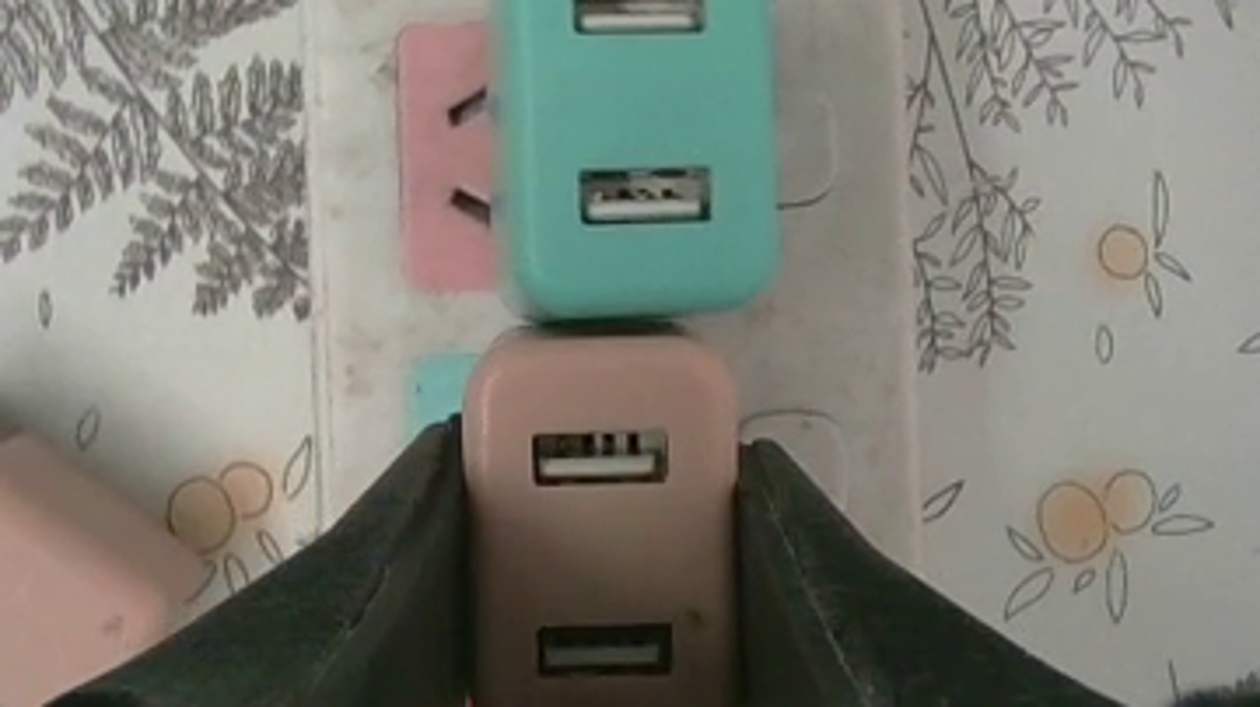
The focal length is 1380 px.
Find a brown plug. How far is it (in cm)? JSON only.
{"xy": [600, 593], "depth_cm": 12.5}
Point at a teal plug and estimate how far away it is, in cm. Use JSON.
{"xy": [635, 106], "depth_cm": 13.0}
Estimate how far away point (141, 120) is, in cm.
20.0
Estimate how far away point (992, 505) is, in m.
0.215
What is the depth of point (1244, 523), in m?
0.220
